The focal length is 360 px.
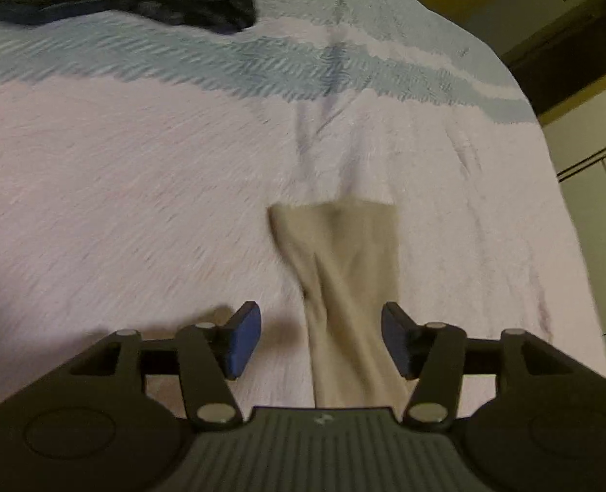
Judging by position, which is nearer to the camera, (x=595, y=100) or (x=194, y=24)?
(x=194, y=24)

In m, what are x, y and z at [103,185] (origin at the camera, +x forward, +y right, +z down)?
(0.147, -0.093, -0.027)

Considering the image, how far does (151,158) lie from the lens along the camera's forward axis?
6.55 inches

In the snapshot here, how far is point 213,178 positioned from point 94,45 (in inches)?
4.43

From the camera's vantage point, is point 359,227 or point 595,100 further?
point 595,100

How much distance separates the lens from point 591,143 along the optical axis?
1.37 m

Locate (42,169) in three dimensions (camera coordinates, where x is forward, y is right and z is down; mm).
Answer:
(128, -118, -32)

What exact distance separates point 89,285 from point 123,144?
7.2cm

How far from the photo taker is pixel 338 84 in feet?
0.94

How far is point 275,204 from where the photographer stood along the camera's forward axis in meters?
0.21

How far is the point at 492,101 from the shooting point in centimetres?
54.7

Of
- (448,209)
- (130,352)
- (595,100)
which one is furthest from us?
(595,100)

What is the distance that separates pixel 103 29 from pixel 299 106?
0.15m

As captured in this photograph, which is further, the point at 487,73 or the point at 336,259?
the point at 487,73

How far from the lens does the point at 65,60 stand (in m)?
0.15

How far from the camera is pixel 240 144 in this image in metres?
0.20

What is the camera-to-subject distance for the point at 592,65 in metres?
1.58

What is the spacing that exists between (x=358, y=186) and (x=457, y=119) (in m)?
0.26

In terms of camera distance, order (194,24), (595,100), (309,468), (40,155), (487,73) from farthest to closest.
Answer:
(595,100), (487,73), (194,24), (40,155), (309,468)

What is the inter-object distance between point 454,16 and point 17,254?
223.5 centimetres

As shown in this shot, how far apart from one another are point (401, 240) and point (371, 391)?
0.12m

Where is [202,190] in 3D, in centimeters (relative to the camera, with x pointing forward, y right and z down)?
(18.0, -5.2, -2.8)

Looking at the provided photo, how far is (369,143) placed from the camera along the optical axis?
0.943 feet
